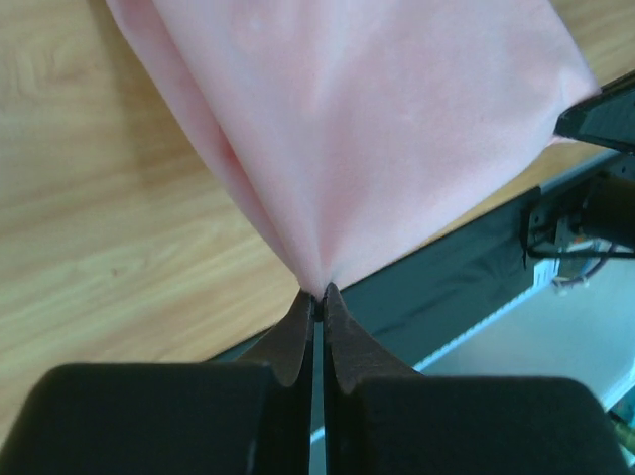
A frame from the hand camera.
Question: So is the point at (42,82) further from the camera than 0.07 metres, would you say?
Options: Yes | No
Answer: Yes

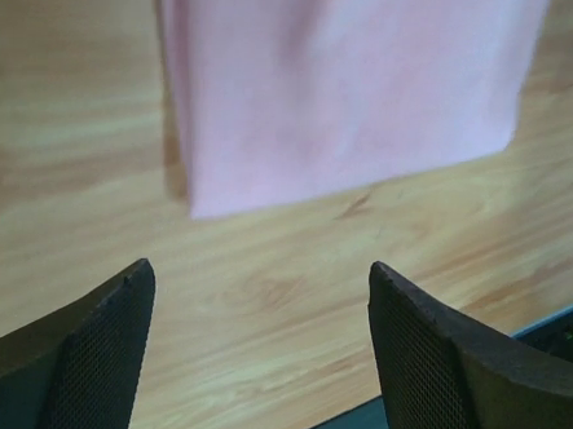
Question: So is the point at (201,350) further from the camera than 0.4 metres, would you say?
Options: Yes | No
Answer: No

